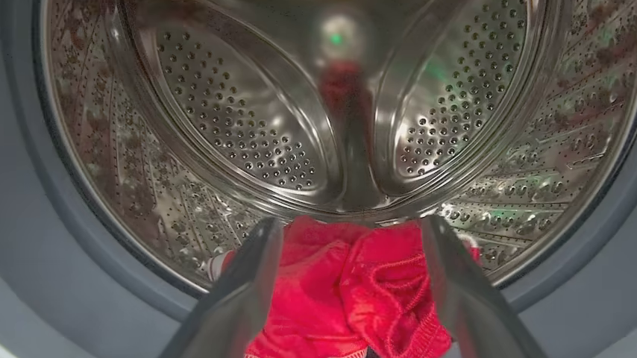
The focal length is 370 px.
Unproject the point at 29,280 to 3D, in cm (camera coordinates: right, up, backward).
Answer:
(-11.9, -4.2, -15.5)

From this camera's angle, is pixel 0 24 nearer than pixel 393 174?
Yes

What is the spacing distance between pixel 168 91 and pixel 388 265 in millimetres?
384

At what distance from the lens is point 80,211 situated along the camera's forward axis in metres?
0.203

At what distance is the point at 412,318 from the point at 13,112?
0.775 feet

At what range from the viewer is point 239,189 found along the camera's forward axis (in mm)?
519

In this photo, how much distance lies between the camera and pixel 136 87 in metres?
0.459

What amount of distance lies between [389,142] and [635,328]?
1.182ft

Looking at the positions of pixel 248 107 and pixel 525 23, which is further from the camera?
pixel 248 107

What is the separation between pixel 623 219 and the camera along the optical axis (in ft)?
0.564

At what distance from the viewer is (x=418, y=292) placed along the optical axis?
237mm

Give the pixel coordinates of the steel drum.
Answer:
[336,57]

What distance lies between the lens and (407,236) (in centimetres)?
27.7

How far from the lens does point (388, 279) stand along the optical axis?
25.3cm

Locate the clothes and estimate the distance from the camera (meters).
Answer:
(351,303), 0.253 meters

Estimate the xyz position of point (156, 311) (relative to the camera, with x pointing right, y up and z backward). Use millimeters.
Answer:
(-96, -79, -219)

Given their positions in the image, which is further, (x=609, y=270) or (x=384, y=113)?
(x=384, y=113)

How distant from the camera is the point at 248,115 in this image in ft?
1.635

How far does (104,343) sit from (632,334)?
0.255 meters
